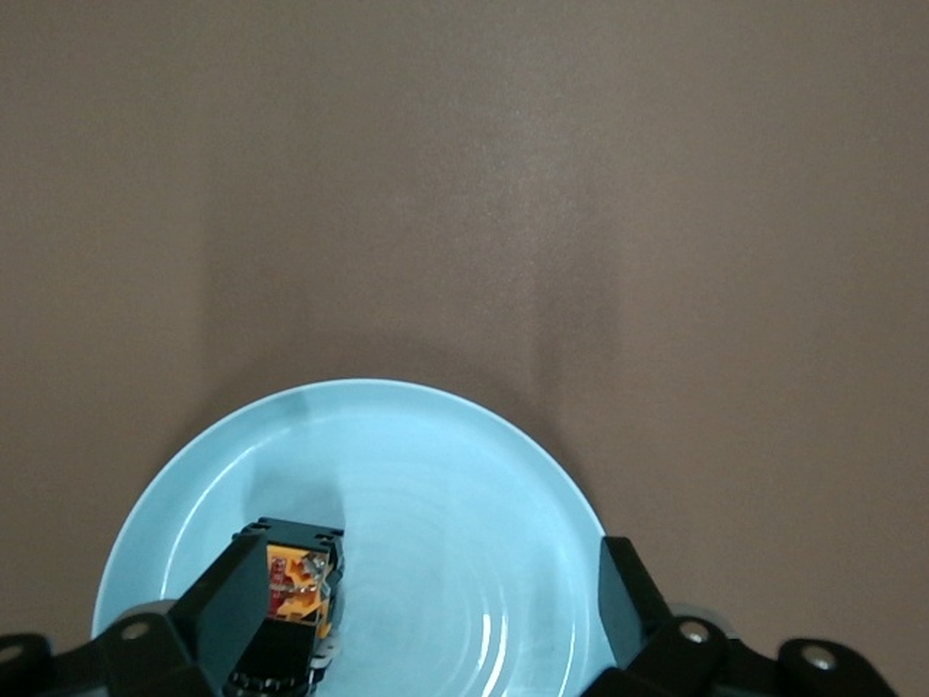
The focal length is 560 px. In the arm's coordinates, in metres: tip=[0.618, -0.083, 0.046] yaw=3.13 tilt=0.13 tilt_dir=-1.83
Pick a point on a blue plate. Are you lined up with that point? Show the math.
Blue plate: at (434, 494)
Spot straight below the gripper: (437, 527)
Error right in the picture ≈ -0.001 m
Error up in the picture ≈ 0.013 m
Picture right, in the arm's axes = (cos(yaw), sin(yaw)) = (cos(3.13), sin(3.13)) = (-1.000, 0.012)
Picture up, in the arm's axes = (-sin(yaw), cos(yaw)) = (-0.012, -1.000)
Move = error right × picture right + error up × picture up = -0.001 × (-1.000, 0.012) + 0.013 × (-0.012, -1.000) = (0.001, -0.013) m
Target = tip + move = (0.618, -0.083) + (0.001, -0.013) = (0.619, -0.096) m
Length of the move = √(0.001² + (-0.013)²) = 0.013 m
Lined up (within 0.02 m)? 0.013 < 0.02, so yes
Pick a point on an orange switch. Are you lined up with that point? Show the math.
Orange switch: at (298, 581)
Spot straight below the gripper: (437, 527)
Error right in the picture ≈ -0.046 m
Error up in the picture ≈ -0.011 m
Picture right, in the arm's axes = (cos(yaw), sin(yaw)) = (cos(3.13), sin(3.13)) = (-1.000, 0.012)
Picture up, in the arm's axes = (-sin(yaw), cos(yaw)) = (-0.012, -1.000)
Move = error right × picture right + error up × picture up = -0.046 × (-1.000, 0.012) + (-0.011) × (-0.012, -1.000) = (0.046, 0.010) m
Target = tip + move = (0.618, -0.083) + (0.046, 0.010) = (0.664, -0.073) m
Length of the move = √(0.046² + 0.010²) = 0.047 m
Lined up (within 0.02 m)? 0.047 ≥ 0.02, so no
